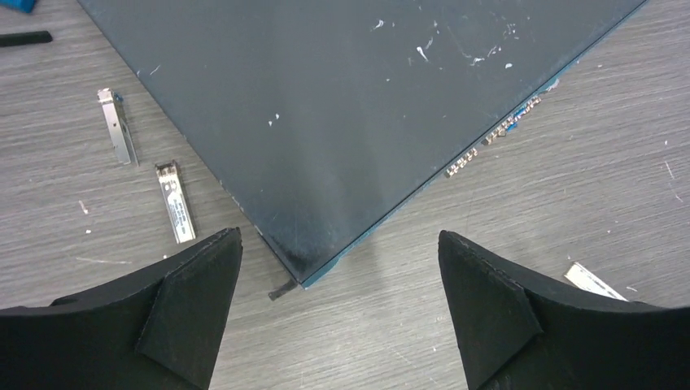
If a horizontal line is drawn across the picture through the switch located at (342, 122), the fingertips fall below it.
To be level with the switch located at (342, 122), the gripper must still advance 4.1 in.
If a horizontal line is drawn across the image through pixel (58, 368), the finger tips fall above it.
